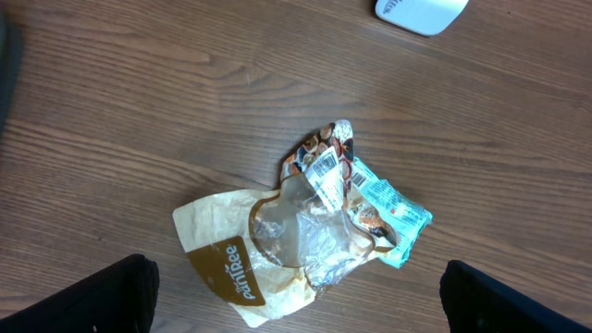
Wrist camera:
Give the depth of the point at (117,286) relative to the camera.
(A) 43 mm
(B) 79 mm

(B) 79 mm

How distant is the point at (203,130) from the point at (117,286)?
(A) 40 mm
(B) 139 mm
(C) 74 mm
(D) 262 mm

(D) 262 mm

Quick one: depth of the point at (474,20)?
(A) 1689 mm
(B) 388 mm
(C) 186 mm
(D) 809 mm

(B) 388 mm

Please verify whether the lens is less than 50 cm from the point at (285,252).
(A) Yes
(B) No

(A) Yes

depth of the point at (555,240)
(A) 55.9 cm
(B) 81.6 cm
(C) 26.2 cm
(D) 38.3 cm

(D) 38.3 cm

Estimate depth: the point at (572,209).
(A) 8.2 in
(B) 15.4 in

(B) 15.4 in

